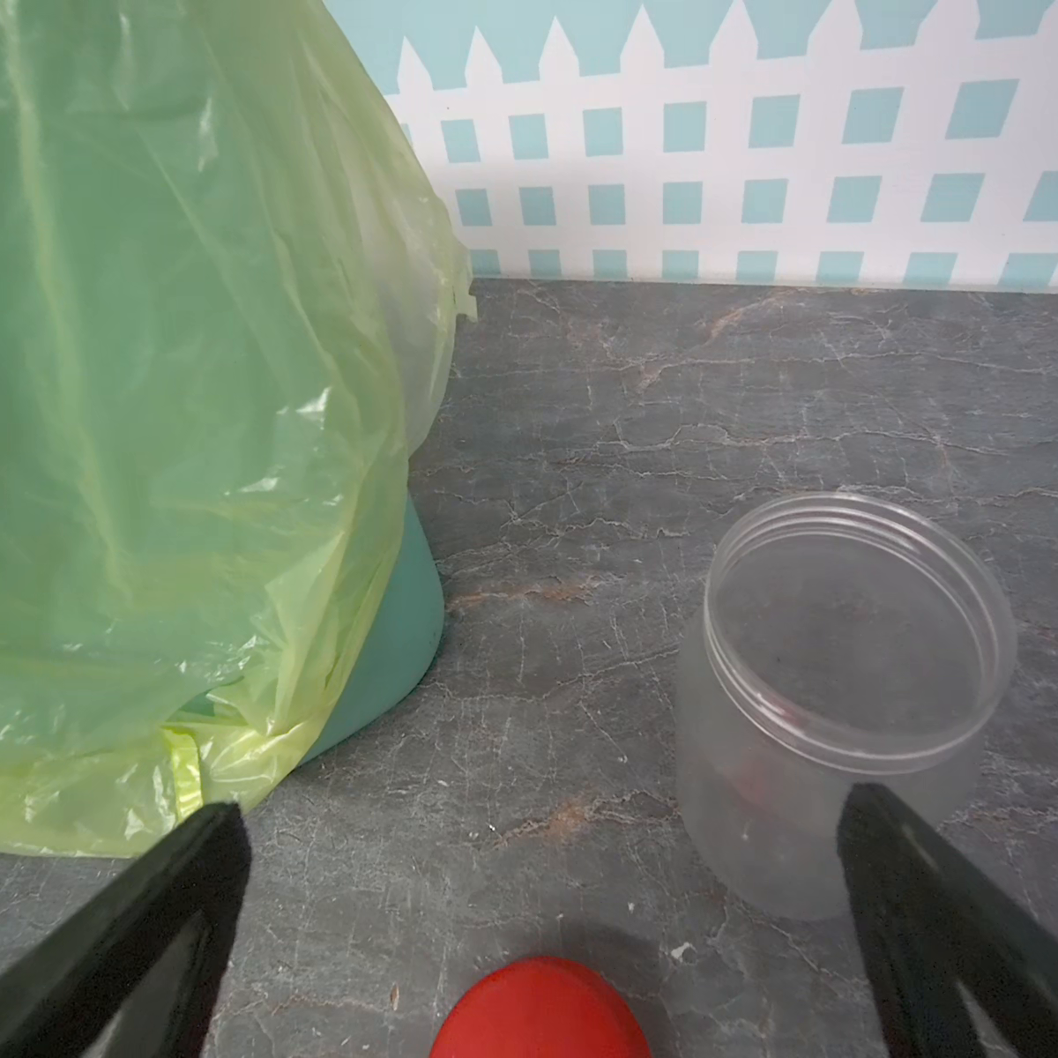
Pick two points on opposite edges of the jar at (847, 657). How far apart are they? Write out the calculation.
Physical span ≈ 13.0 cm
Endpoints: (761, 909), (899, 506)
Span in the image = √((899 - 761)² + (909 - 506)²) = 426 px
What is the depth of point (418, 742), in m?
0.265
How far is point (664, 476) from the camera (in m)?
0.341
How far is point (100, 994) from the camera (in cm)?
6.7
